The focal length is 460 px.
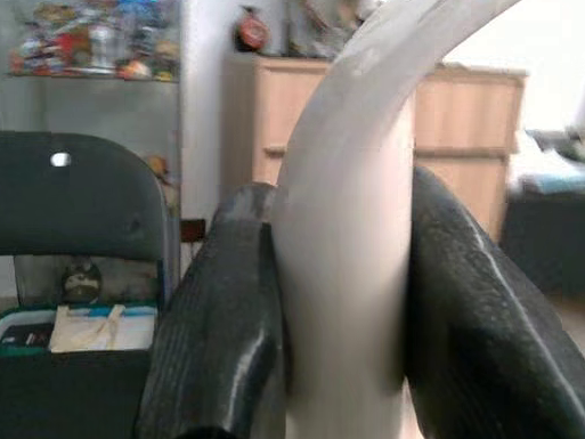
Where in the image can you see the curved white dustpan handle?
[360,159]

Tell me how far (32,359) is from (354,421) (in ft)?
2.66

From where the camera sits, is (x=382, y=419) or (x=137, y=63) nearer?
(x=382, y=419)

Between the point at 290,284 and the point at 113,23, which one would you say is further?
the point at 113,23

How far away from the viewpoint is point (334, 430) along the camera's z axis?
0.07 metres

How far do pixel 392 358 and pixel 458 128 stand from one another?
944mm

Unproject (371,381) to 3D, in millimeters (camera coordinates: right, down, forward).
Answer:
(12, 25, 73)

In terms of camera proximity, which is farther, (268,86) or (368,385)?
(268,86)

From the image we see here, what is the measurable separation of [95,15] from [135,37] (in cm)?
9.7

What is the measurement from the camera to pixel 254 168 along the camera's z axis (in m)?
0.88

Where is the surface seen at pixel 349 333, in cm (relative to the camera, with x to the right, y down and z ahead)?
(0.8, 1.7, 6.9)

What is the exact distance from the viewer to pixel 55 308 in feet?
3.46

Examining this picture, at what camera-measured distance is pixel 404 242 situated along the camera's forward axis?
0.07m

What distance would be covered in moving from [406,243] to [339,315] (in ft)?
0.05

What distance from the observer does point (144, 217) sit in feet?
2.06

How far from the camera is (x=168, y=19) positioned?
3.451 feet

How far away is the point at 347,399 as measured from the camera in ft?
0.24

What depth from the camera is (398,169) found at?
0.06 m
